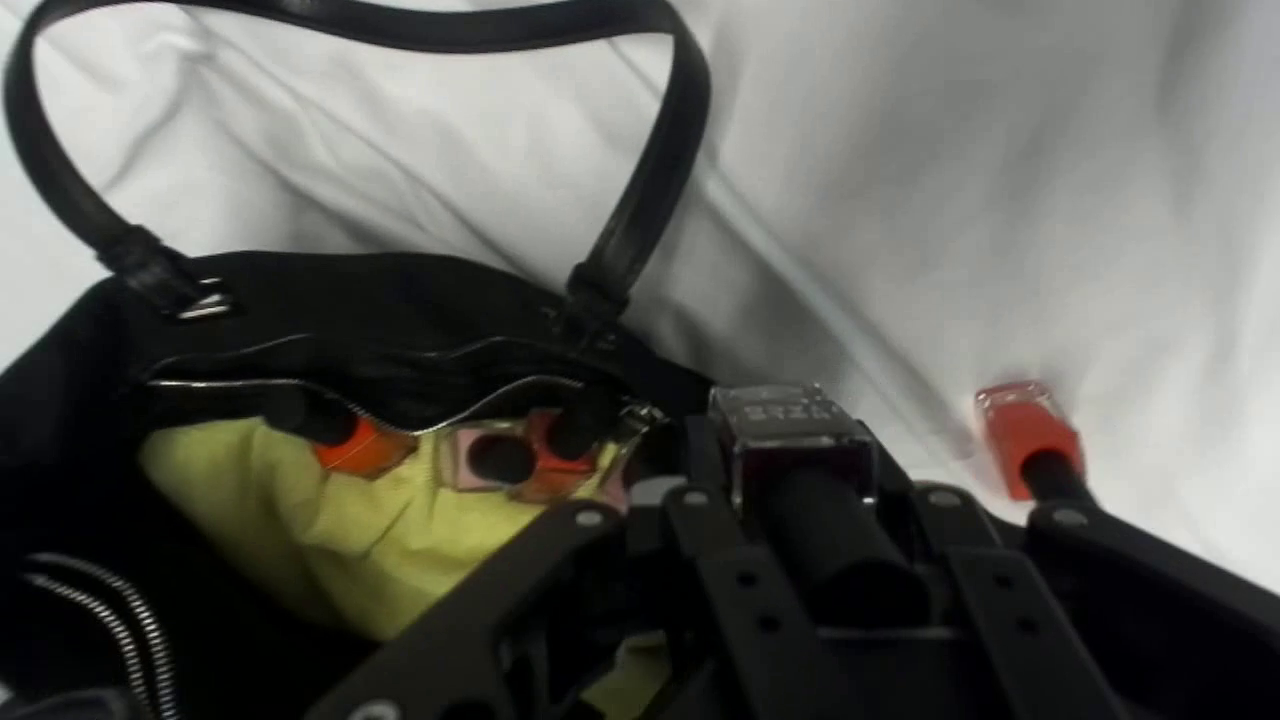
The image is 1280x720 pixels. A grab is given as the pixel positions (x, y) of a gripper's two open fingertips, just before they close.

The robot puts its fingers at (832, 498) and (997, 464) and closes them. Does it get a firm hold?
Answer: No

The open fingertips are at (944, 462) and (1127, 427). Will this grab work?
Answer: Yes

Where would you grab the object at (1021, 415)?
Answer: [[1010, 373], [1051, 509]]

